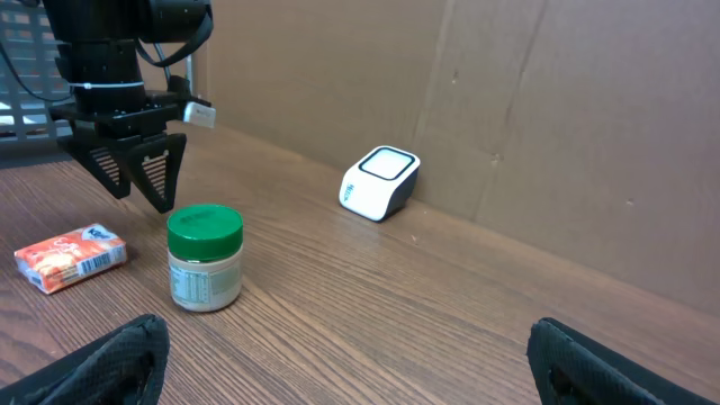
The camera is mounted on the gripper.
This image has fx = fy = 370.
[request] A shout from the camera bounces off each object. Which of the green lid at <203, 258> or the white barcode scanner at <378, 183> sends its echo back quicker?
[reply] the green lid
[request] Hauling the white barcode scanner at <378, 183> over to the orange Kleenex tissue pack at <69, 258>, which side of the white barcode scanner at <378, 183> is the trailing side, left or right?
[reply] right
[request] If this photo were flipped horizontally, which side of the white barcode scanner at <378, 183> would the green lid at <203, 258> appear on, left or right?
[reply] right
[request] If this photo were mirrored left to right, would the orange Kleenex tissue pack at <69, 258> end up on the left half?
[reply] no
[request] If the camera focused exactly on the white barcode scanner at <378, 183>, would the orange Kleenex tissue pack at <69, 258> be blurred because it lies in front of the focus or behind the focus?
[reply] in front of the focus
[request] If the image is read out row by row starting from the top, is the white barcode scanner at <378, 183> reached before the orange Kleenex tissue pack at <69, 258>?
[reply] yes
